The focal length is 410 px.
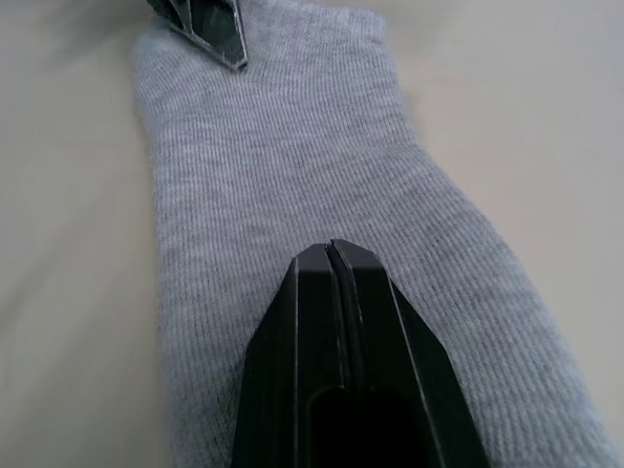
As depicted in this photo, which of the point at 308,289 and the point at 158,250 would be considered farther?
the point at 158,250

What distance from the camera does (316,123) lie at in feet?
0.396

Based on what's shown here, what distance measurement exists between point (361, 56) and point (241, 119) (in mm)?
45

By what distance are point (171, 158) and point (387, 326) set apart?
78 millimetres

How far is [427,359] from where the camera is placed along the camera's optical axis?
0.061 m

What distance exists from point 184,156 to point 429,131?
0.071 metres

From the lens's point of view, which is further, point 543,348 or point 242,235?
point 242,235

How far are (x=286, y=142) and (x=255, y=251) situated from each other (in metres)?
0.036

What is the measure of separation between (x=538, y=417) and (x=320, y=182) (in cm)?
7.1

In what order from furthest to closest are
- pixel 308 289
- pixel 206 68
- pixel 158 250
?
pixel 206 68 > pixel 158 250 > pixel 308 289

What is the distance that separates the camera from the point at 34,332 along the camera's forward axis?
10.2 centimetres

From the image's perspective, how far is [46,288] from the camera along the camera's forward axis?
0.355 feet

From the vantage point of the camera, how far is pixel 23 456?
0.085 m

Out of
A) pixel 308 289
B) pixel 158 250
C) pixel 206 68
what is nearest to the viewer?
pixel 308 289

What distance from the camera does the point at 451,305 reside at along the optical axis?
0.084 meters

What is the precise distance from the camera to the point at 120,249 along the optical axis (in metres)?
0.104

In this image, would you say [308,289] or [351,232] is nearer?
[308,289]

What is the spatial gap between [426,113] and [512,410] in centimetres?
8.9

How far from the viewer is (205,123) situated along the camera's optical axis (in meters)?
0.121

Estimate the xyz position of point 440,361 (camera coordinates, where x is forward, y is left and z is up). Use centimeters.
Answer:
(6.1, -1.9, -1.9)

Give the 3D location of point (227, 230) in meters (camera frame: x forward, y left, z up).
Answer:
(0.101, 0.021, 0.001)

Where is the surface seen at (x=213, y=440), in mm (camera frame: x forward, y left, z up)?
(78, 19, -40)

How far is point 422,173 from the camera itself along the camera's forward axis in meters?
0.105
